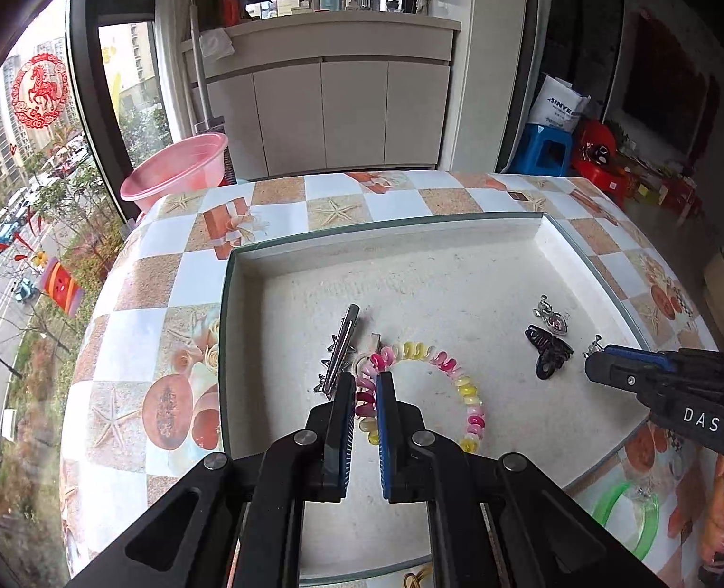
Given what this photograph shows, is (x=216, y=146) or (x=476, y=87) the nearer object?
(x=216, y=146)

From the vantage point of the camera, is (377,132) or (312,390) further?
(377,132)

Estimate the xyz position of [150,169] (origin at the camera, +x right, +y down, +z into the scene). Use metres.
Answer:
(-0.746, -0.450, 0.769)

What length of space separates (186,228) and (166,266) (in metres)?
0.058

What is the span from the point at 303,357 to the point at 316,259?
3.14 inches

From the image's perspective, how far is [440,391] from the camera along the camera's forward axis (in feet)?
0.539

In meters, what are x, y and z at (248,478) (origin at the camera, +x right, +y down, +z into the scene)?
(-0.030, 0.048, 0.062)

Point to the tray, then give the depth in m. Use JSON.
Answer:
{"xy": [387, 228], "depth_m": 0.220}

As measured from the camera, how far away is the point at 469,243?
0.815 feet

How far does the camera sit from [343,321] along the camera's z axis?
189mm

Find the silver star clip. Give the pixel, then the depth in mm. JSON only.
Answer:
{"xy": [340, 351], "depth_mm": 173}

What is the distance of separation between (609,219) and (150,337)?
568 millimetres

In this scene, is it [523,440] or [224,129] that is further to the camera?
[224,129]

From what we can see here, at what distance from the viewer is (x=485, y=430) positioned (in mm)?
147

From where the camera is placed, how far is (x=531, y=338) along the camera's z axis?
179 millimetres

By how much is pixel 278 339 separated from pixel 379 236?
0.351ft

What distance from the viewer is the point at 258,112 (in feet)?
3.466

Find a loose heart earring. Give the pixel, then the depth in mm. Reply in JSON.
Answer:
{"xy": [553, 321], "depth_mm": 190}

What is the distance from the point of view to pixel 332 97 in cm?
107.0

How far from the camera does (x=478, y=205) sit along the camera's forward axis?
304 mm
